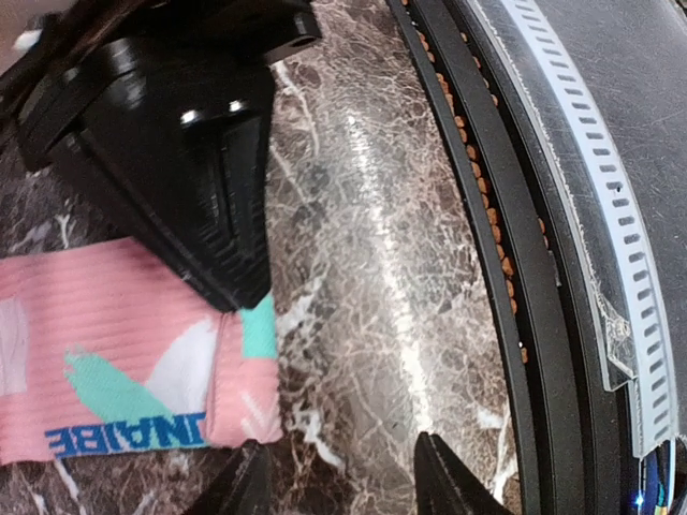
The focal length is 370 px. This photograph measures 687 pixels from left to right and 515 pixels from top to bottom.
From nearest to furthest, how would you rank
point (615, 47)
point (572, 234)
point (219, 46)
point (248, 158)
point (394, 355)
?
1. point (219, 46)
2. point (248, 158)
3. point (394, 355)
4. point (572, 234)
5. point (615, 47)

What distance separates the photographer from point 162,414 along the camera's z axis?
0.117 meters

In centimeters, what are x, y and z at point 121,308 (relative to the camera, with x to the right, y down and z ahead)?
(-7.9, 1.8, 12.1)

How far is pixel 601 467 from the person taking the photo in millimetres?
136

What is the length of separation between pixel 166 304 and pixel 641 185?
270 mm

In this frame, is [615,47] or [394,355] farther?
[615,47]

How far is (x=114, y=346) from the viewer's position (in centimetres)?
11.7

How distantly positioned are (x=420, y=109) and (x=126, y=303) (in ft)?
0.510

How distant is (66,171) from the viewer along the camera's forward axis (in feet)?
0.277

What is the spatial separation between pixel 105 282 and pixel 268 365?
70mm

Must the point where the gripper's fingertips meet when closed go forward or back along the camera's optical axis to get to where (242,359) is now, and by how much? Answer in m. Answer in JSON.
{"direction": "forward", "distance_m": 0.023}

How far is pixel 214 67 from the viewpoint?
0.088 meters

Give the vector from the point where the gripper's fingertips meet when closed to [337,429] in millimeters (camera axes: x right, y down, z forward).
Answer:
(-1, 11, 38)

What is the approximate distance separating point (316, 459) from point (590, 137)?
0.740 feet

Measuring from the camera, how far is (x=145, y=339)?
0.121 meters

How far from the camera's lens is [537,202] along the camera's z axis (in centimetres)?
16.5

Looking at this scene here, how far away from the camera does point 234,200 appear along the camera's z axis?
4.61 inches

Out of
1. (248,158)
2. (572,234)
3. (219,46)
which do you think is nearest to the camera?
(219,46)

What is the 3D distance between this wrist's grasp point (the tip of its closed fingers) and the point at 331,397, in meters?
0.041

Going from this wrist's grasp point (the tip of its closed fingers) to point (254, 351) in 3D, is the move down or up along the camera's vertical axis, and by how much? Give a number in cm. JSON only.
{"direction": "up", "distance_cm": 2.4}

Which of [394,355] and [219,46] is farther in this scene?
[394,355]

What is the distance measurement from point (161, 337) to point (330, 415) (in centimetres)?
6.9

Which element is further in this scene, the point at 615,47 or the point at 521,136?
the point at 615,47

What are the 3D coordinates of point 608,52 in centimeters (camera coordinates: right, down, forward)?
(21.7, -16.4, 20.4)

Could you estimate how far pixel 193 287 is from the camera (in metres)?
0.111

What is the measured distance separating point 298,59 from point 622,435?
264 millimetres

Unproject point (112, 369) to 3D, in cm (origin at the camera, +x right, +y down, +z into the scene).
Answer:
(-8.3, 4.1, 11.5)
